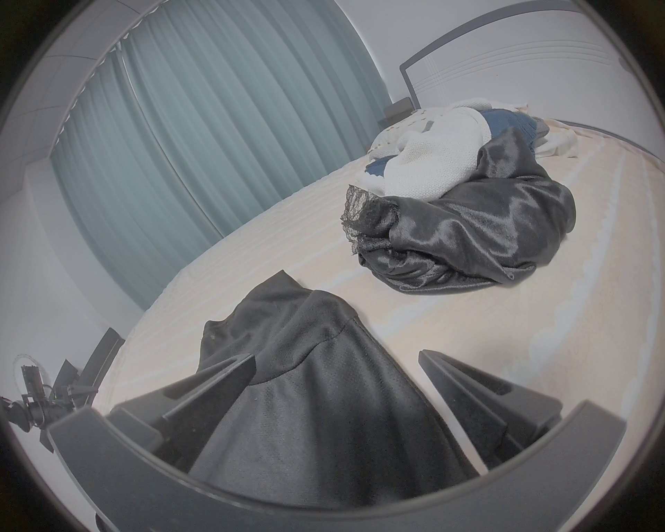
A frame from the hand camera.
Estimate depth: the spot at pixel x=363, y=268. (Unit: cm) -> Its depth is about 18.3 centimetres.
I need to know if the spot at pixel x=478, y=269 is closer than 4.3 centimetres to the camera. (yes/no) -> no
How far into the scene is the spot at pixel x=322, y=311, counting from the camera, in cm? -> It's roughly 13.2 centimetres from the lens.
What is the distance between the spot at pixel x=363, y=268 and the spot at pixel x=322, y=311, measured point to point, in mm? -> It's about 72 millimetres.
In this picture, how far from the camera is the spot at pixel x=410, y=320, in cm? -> Around 11.5 centimetres.
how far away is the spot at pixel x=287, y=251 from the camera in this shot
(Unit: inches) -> I'd estimate 12.3 inches.
